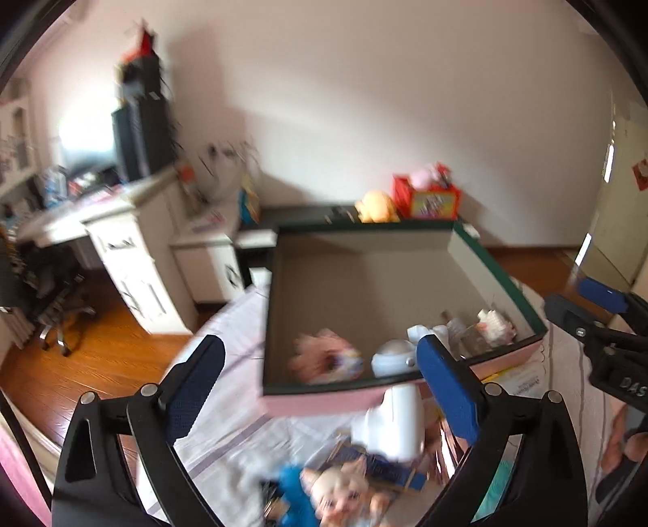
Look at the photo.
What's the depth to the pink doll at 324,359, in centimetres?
20.4 centimetres.
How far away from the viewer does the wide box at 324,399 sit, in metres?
0.163 metres.
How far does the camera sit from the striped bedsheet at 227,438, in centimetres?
16.2 centimetres.
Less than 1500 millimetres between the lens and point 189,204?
Yes.
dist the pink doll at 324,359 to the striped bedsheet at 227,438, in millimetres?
111 millimetres.
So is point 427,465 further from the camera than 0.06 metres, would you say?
Yes.
